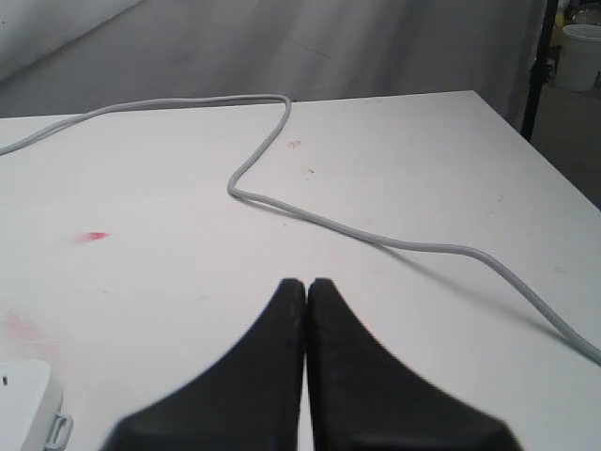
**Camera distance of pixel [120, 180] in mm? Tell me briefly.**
Depth: 505 millimetres.

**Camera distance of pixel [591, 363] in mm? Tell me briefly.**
Depth: 307 millimetres.

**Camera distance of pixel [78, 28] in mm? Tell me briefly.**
Depth: 814 millimetres.

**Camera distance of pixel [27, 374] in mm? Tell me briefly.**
Depth: 273 millimetres.

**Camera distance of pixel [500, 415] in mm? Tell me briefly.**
Depth: 279 millimetres.

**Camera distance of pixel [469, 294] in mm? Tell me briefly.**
Depth: 358 millimetres.

